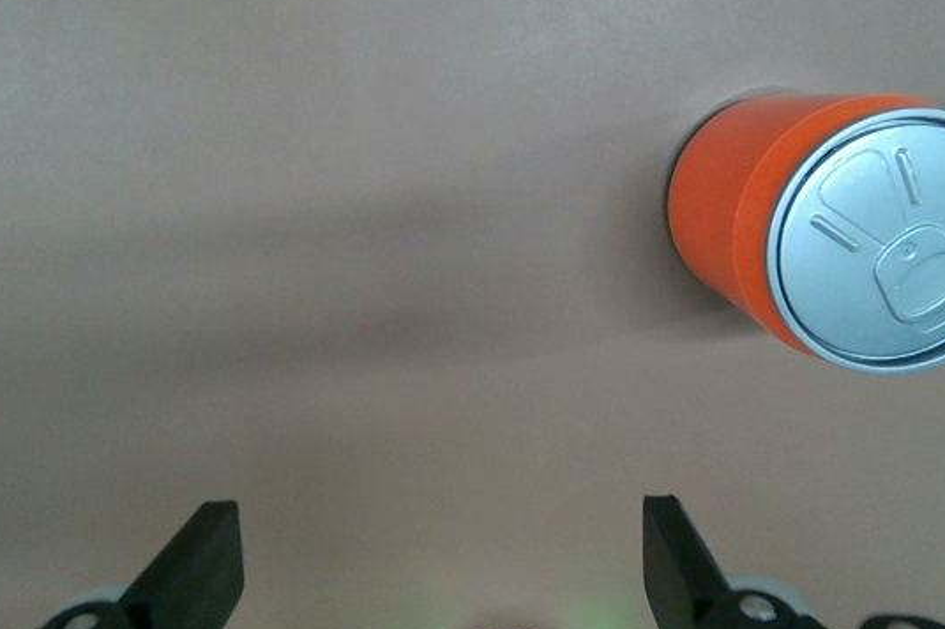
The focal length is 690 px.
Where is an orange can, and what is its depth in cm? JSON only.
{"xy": [866, 225], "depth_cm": 40.0}
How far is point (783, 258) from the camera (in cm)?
40.8
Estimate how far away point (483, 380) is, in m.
0.65
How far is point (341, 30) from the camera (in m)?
0.57
